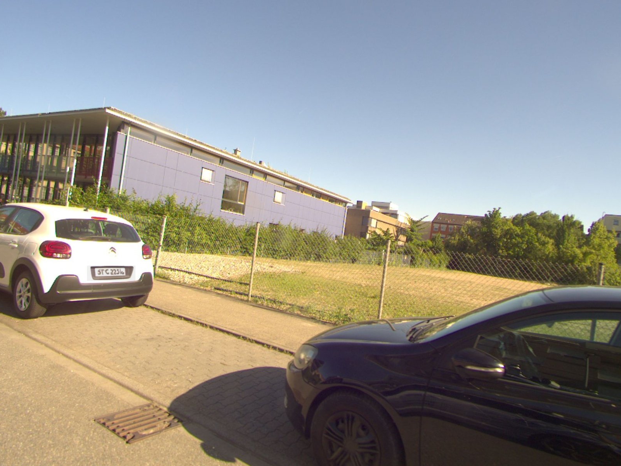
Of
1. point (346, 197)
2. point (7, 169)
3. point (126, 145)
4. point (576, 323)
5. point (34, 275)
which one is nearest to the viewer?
point (576, 323)

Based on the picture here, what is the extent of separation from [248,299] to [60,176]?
25194 mm

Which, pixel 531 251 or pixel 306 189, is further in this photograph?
pixel 531 251

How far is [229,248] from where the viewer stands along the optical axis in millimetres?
18983

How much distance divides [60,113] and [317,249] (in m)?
19.0

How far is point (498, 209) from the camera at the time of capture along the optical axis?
189 ft

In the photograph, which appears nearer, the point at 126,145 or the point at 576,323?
the point at 576,323

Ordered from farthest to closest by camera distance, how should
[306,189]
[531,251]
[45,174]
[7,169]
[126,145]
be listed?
[531,251]
[306,189]
[7,169]
[45,174]
[126,145]

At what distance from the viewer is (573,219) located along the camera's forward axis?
172 feet

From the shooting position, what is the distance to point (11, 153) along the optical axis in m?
35.4

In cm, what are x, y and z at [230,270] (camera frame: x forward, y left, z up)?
(1153, 237, -110)

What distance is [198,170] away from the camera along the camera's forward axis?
94.3ft

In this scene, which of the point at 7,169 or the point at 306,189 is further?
the point at 306,189

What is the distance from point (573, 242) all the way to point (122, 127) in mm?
66667

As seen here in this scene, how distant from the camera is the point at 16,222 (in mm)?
5898

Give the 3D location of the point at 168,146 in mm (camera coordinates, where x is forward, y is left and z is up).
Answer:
(28230, 10166, 5937)

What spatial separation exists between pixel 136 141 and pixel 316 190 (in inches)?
789

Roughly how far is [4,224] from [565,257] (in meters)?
58.4

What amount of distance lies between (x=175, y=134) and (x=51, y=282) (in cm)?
2342

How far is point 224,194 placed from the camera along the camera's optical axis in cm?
3501

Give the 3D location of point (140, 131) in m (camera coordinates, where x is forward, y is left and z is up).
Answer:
(25.37, 10.89, 6.23)

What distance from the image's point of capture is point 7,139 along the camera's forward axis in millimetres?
35970

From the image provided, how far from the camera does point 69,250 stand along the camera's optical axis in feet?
17.3
